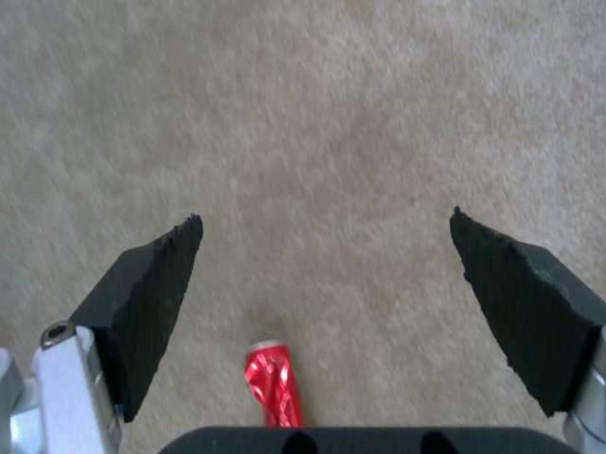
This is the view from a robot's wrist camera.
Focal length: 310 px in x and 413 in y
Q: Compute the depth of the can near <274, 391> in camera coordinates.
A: 33.7 centimetres
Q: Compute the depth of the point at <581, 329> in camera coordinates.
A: 7.2 centimetres
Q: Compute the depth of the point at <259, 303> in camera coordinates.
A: 39.9 centimetres
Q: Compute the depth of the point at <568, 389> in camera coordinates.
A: 7.6 centimetres
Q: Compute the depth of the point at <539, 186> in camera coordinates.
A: 44.0 centimetres
